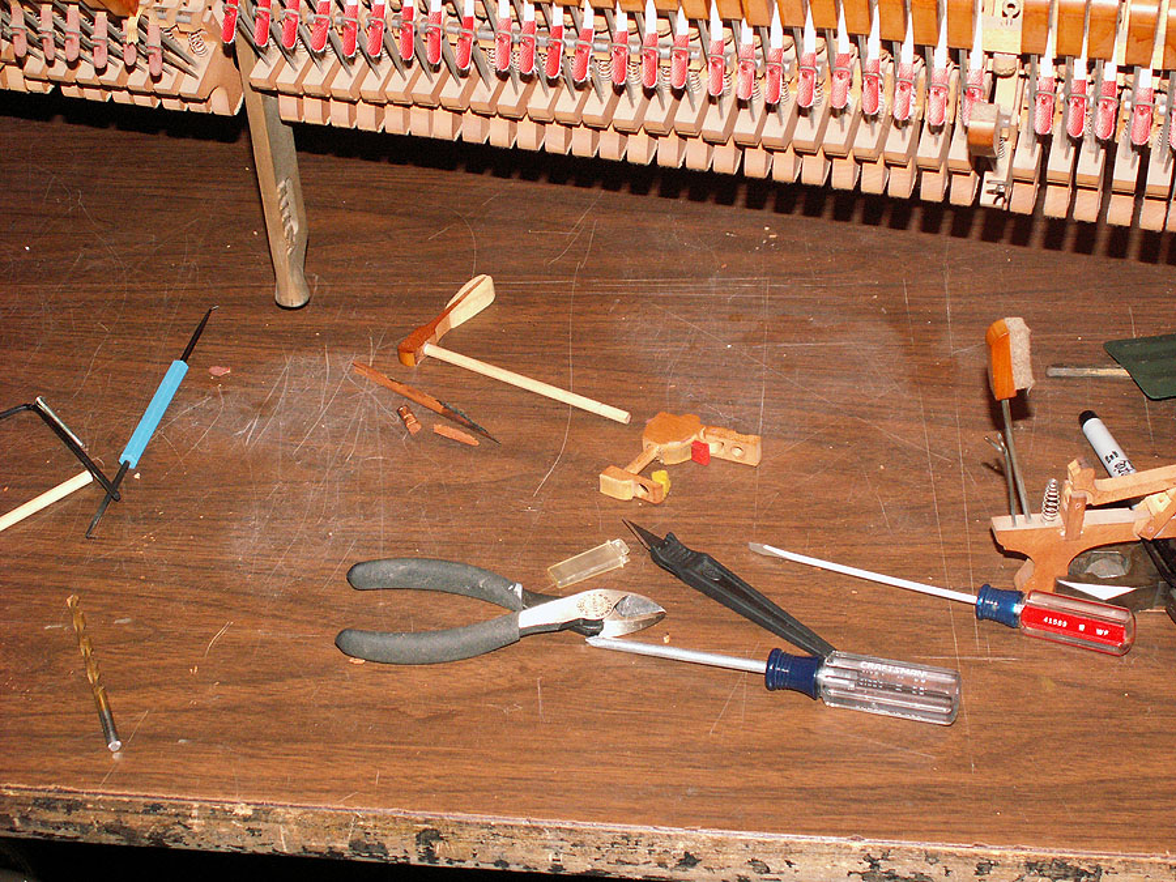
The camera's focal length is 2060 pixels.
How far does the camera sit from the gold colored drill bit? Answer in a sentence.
The range from the camera to the gold colored drill bit is 962 mm.
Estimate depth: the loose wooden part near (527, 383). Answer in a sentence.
The distance from the camera to the loose wooden part near (527, 383) is 1111 mm.
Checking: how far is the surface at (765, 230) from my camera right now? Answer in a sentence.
The photo places the surface at (765, 230) at a depth of 1231 mm.
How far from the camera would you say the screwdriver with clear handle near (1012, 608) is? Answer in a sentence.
The screwdriver with clear handle near (1012, 608) lies at roughly 956 mm from the camera.
